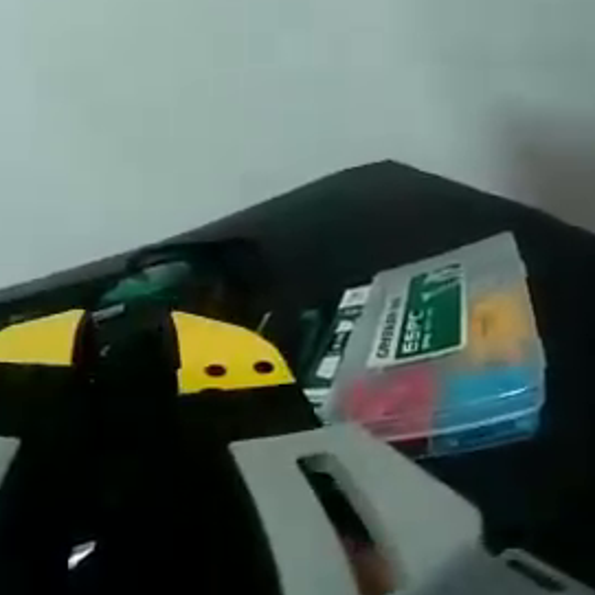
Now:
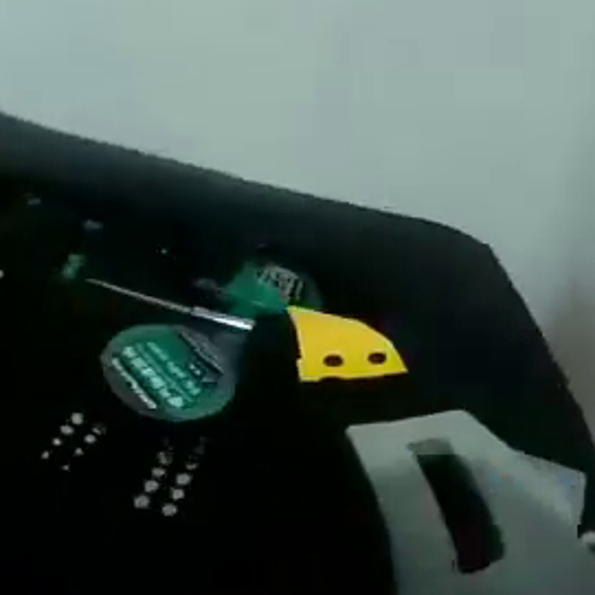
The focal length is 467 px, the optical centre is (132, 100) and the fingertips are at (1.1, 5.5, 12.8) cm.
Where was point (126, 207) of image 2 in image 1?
[41, 296]
